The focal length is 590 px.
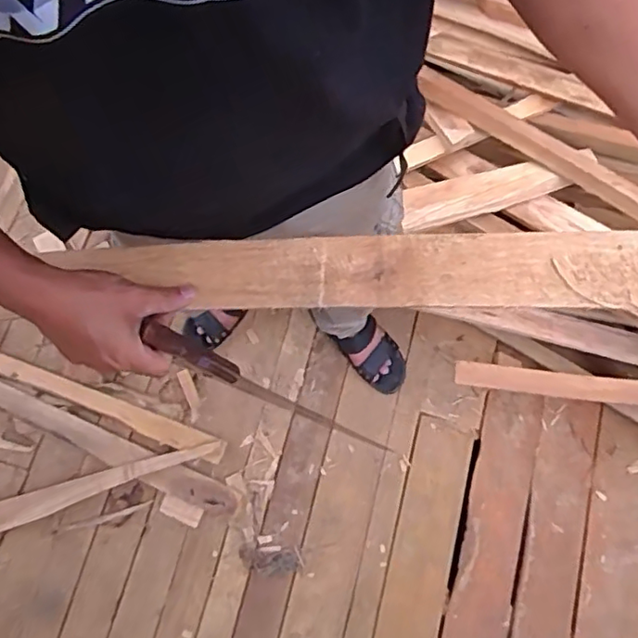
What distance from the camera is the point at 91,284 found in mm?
444

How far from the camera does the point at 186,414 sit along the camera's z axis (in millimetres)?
1264

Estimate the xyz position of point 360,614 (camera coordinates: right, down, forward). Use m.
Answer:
(0.080, 0.570, 1.182)

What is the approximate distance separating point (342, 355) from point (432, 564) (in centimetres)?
45.5

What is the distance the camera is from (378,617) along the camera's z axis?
46.51 inches

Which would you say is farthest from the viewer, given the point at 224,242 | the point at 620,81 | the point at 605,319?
the point at 605,319

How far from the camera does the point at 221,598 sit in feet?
3.917

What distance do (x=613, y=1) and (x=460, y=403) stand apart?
39.93 inches

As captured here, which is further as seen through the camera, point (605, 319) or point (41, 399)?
point (41, 399)

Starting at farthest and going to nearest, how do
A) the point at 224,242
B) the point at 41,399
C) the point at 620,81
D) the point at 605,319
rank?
1. the point at 41,399
2. the point at 605,319
3. the point at 224,242
4. the point at 620,81

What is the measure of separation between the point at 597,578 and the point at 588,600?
4.6cm

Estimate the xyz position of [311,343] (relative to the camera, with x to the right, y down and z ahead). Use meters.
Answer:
(-0.017, 0.052, 1.315)

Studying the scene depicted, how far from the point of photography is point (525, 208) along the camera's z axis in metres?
1.148

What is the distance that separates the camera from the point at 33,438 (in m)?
1.271

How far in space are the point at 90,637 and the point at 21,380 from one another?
0.535m

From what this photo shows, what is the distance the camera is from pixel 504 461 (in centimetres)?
125.7

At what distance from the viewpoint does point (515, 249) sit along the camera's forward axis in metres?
0.463

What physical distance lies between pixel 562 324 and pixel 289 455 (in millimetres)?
614

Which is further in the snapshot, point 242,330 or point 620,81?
point 242,330

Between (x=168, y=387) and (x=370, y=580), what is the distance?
570 mm

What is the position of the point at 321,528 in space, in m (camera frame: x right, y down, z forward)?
(0.005, 0.421, 1.223)

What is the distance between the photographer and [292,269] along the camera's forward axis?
0.498 metres
